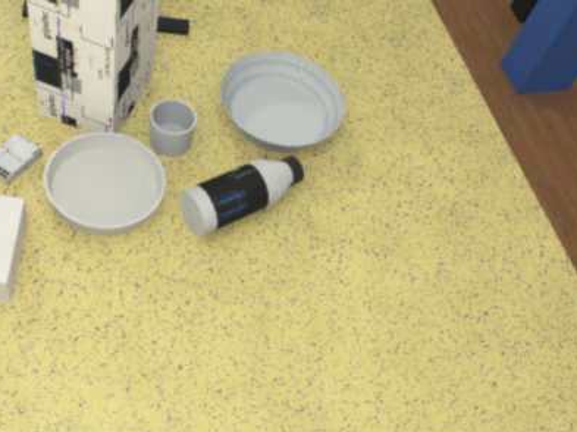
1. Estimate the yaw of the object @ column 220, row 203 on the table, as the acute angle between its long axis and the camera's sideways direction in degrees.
Approximately 35°.
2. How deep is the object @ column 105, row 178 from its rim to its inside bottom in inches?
Approximately 0.7 inches.
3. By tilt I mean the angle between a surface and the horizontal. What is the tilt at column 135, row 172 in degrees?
Approximately 0°.
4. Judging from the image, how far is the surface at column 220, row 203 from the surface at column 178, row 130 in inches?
Approximately 5.5 inches.
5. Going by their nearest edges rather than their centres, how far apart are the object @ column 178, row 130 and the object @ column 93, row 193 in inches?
Approximately 0.6 inches.
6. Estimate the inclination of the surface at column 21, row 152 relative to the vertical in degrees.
Approximately 89°.
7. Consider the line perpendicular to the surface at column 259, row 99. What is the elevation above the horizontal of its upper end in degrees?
Approximately 90°.
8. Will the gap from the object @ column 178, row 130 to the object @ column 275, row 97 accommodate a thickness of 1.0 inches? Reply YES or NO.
YES.
